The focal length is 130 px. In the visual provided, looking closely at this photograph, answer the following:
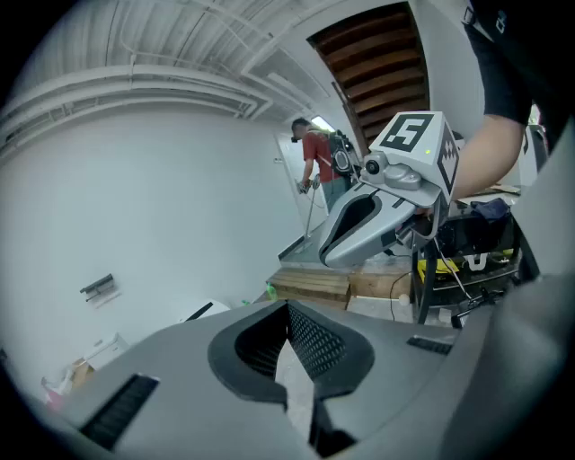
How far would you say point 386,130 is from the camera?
124 mm

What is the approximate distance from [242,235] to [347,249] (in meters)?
1.544

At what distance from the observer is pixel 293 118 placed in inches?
91.72

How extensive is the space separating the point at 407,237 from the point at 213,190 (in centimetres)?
158.5

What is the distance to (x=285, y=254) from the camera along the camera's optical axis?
6.836ft

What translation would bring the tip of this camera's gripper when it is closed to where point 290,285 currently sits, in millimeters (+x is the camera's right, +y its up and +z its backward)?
(34, -567, -1373)

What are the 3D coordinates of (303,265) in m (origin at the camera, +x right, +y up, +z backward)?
(0.213, -0.453, -1.736)

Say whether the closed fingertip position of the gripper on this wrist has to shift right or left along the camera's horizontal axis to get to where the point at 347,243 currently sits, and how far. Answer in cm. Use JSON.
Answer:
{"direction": "right", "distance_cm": 5.4}

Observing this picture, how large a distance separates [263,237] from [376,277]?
138.1 cm

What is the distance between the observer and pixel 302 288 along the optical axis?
1370 millimetres

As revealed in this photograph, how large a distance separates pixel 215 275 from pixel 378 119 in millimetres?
3422

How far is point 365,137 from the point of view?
2127 mm

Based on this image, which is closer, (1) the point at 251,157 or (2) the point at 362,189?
(2) the point at 362,189

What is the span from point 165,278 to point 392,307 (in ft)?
6.453

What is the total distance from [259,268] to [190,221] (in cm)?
96.5

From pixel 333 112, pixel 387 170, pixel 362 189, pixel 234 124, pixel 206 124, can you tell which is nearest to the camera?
pixel 387 170

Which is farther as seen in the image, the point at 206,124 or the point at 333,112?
the point at 333,112

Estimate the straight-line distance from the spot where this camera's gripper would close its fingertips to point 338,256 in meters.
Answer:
0.056

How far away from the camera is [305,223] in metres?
2.631

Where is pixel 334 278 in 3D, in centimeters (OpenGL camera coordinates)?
(49.5, -49.0, -132.3)

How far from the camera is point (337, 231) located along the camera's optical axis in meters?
0.162

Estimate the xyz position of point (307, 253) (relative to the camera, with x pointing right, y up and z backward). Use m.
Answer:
(0.298, -0.330, -1.918)

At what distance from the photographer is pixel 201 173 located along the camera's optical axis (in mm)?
1238

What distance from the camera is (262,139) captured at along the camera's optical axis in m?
1.993

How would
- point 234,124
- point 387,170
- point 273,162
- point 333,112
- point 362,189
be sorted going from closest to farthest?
1. point 387,170
2. point 362,189
3. point 234,124
4. point 273,162
5. point 333,112

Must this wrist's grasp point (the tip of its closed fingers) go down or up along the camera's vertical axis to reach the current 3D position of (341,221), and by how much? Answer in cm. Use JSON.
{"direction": "up", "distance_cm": 6.5}
